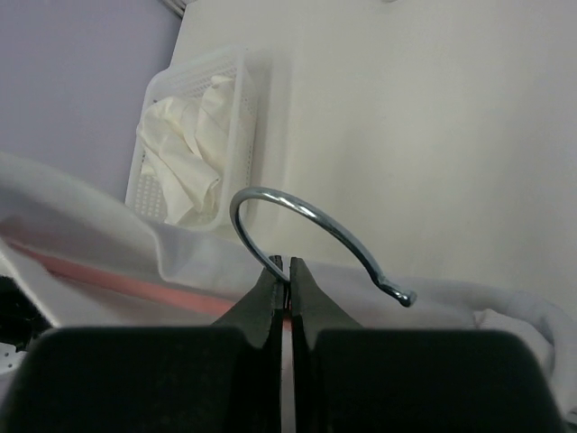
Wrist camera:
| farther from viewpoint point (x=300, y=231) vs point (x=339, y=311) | Point (x=300, y=231) |
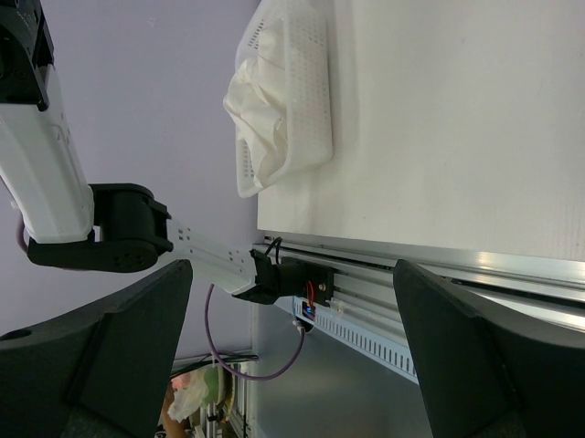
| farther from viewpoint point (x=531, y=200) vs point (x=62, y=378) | Point (x=531, y=200) |
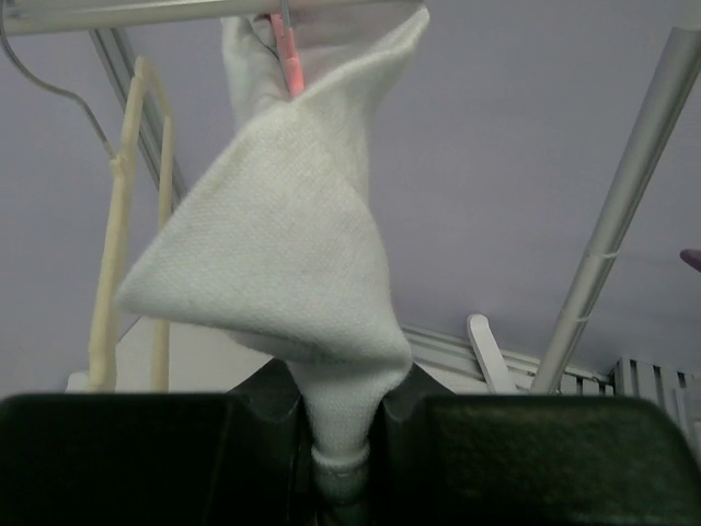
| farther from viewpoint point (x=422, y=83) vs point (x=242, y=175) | Point (x=422, y=83) |
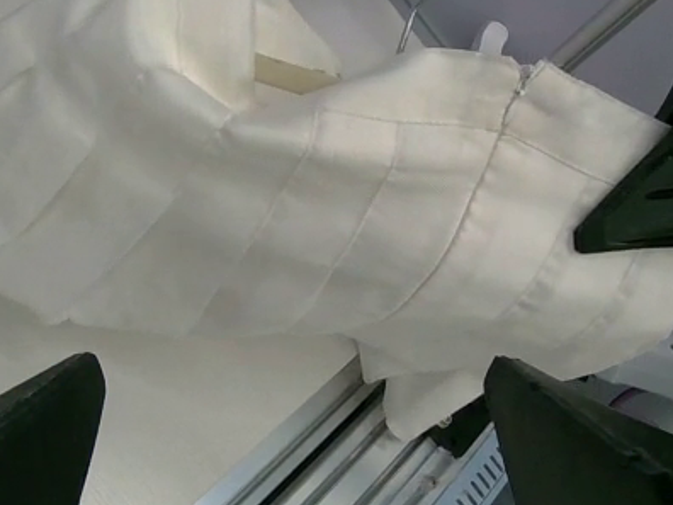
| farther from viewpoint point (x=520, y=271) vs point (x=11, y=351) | Point (x=11, y=351) |
